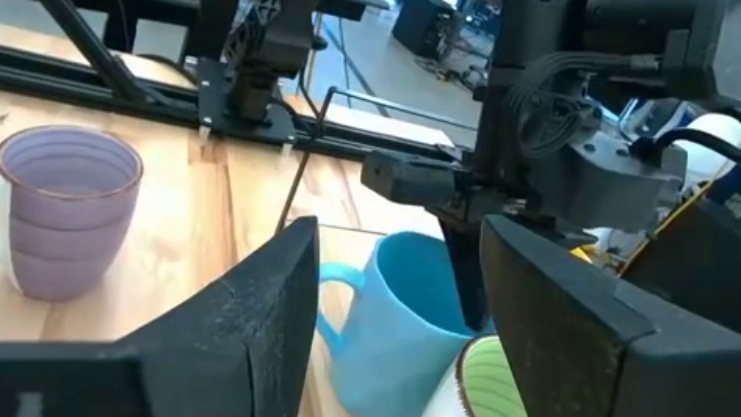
In the gripper's forward direction, the gap from the tips to the blue mug @ column 401, row 339 measures 12.6 cm.
To point straight at the blue mug @ column 401, row 339, the robot's hand shifts in its camera picture down.
The gap from the gripper tips to the lavender mug @ column 46, row 165 is around 32.2 cm.
